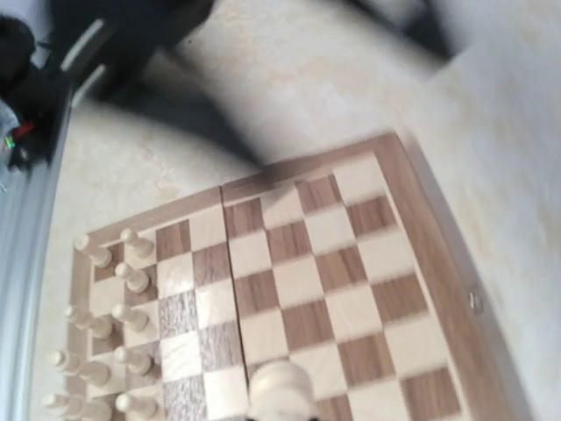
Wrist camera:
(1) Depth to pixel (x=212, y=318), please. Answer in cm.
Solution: 29.5 centimeters
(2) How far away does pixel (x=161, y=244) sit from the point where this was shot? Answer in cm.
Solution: 34.1 centimeters
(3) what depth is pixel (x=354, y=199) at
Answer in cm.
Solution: 31.3 centimeters
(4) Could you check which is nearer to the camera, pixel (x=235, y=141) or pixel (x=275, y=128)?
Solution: pixel (x=235, y=141)
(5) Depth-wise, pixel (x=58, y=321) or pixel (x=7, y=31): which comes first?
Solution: pixel (x=58, y=321)
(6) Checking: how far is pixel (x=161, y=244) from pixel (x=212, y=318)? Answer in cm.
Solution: 8.0 centimeters
